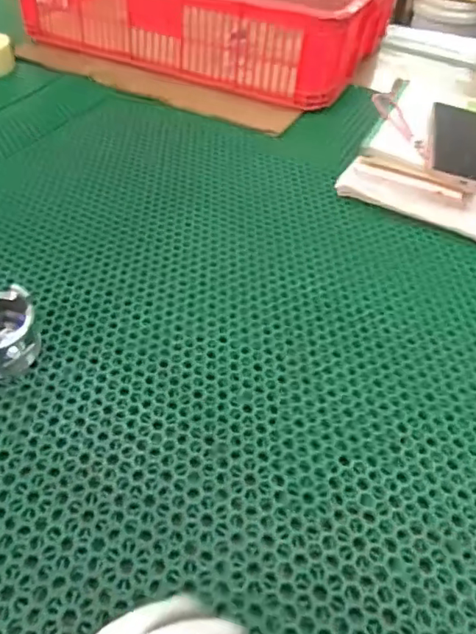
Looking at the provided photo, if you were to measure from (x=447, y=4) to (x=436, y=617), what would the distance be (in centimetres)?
211.9

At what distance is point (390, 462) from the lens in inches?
16.68

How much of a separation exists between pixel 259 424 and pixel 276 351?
76 mm

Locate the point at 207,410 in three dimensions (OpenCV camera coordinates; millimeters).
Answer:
(-25, 74, 439)

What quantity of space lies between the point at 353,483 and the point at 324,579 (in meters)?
0.071

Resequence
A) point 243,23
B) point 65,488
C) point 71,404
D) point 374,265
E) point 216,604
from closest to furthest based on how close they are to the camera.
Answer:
point 216,604, point 65,488, point 71,404, point 374,265, point 243,23

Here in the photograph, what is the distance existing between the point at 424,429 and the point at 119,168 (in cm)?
47.3

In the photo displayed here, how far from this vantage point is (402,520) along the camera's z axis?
1.294ft

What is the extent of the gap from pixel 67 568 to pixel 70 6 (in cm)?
86.0

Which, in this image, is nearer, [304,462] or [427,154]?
[304,462]

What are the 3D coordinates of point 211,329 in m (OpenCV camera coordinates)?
(-0.025, 0.010, 0.498)

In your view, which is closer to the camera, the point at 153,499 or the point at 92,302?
the point at 153,499

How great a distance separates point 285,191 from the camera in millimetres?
665

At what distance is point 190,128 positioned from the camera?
75.1 cm

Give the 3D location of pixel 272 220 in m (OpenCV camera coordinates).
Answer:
(0.040, -0.114, 0.619)

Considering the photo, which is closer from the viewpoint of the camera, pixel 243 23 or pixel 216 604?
pixel 216 604

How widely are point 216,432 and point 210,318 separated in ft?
0.391

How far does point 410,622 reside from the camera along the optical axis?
0.353m

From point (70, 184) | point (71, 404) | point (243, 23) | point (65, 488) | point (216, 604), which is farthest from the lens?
point (243, 23)

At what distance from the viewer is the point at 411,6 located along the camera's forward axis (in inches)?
76.90

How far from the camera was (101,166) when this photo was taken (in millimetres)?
670

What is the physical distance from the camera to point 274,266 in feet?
1.841

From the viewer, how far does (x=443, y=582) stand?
370 millimetres
